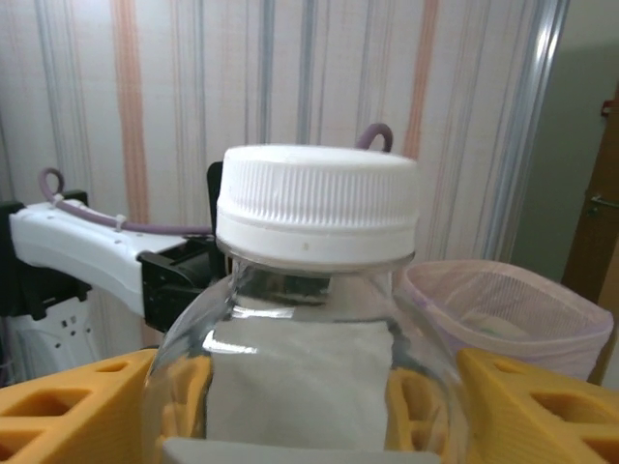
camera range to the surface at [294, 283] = 8.6 cm
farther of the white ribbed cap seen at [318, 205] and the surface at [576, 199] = the surface at [576, 199]
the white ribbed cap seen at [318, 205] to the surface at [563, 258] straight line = 246.8 cm
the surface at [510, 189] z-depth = 82.6 cm
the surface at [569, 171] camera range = 206.8 cm
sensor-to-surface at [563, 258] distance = 209.4 cm
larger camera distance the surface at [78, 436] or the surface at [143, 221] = the surface at [143, 221]
